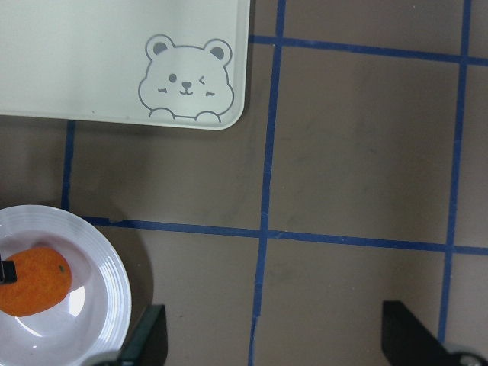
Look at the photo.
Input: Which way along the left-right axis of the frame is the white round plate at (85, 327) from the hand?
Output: Left.
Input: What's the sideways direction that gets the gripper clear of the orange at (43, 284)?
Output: Right.
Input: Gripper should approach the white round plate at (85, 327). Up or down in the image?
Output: Down.
